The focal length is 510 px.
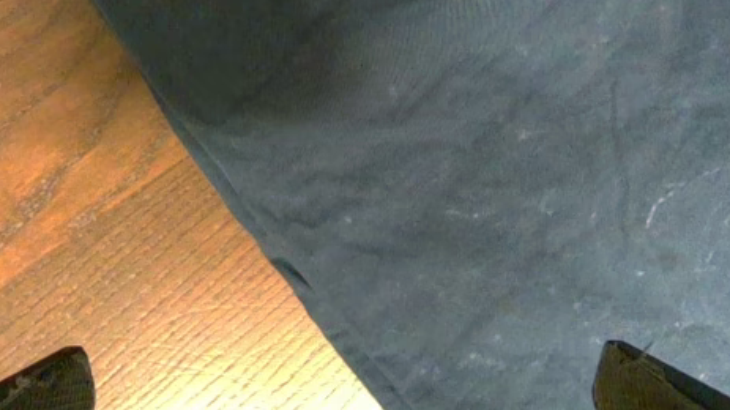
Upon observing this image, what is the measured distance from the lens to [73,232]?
187 millimetres

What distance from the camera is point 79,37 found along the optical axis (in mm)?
186

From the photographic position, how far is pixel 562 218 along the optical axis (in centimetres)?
22.0

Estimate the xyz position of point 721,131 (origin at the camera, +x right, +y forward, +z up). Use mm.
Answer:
(155, 229, 32)

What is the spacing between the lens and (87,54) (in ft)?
0.61

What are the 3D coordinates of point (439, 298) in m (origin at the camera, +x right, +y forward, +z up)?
(0.030, 0.213, -0.038)

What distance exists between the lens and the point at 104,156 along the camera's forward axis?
7.43 inches

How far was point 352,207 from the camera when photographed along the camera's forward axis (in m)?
0.20

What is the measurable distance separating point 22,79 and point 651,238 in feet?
0.86

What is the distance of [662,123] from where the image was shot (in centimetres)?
22.4

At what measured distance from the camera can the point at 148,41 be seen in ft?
0.61

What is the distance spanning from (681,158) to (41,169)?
26.1cm

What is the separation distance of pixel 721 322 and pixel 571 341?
7.3 centimetres

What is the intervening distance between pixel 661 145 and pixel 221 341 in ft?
0.66

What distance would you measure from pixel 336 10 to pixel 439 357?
146mm

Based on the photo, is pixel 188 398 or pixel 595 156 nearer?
pixel 188 398

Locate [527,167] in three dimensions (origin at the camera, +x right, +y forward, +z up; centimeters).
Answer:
(6.7, 21.6, 1.5)

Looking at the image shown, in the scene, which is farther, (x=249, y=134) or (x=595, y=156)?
(x=595, y=156)

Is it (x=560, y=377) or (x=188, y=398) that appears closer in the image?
(x=188, y=398)

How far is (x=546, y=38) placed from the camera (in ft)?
0.70

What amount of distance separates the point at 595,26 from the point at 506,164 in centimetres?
7.0
